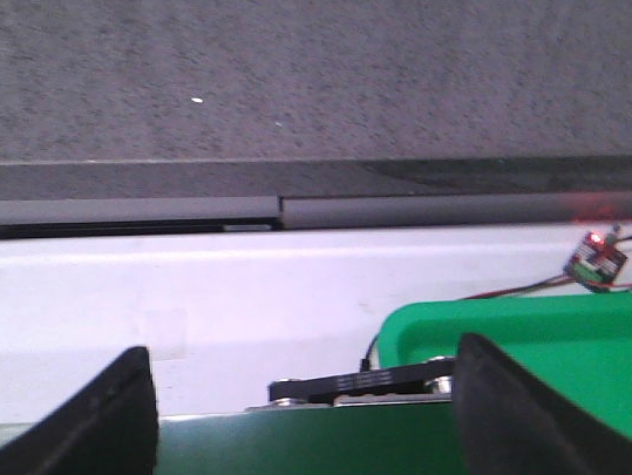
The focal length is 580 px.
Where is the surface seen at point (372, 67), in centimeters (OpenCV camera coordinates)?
(4.5, -13.6, 46.3)

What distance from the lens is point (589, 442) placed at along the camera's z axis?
0.076 metres

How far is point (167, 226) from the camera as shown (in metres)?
0.477

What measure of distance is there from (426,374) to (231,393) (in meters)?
0.132

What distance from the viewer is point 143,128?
0.413 meters

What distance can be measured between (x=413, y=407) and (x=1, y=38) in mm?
426

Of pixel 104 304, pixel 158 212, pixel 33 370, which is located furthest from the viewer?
pixel 158 212

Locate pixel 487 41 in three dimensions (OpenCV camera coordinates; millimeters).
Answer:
(143, -164, 487)

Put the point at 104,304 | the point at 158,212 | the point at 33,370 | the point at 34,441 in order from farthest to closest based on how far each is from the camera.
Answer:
1. the point at 158,212
2. the point at 104,304
3. the point at 33,370
4. the point at 34,441

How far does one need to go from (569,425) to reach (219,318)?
0.364 meters

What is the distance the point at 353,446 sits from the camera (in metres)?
0.315

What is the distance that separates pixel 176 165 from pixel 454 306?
0.709 feet

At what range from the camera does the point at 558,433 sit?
0.257 ft

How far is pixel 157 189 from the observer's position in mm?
414

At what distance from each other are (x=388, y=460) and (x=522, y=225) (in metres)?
0.257

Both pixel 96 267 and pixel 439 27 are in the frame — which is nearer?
pixel 96 267

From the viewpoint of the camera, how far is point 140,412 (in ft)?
0.330

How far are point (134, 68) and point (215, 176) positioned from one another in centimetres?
12.2

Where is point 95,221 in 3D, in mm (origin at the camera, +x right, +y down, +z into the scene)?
(-181, -14, 470)

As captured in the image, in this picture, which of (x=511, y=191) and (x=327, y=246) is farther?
(x=327, y=246)

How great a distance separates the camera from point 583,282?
17.38 inches

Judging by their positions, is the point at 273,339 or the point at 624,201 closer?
the point at 273,339

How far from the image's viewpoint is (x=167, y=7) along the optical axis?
498 mm
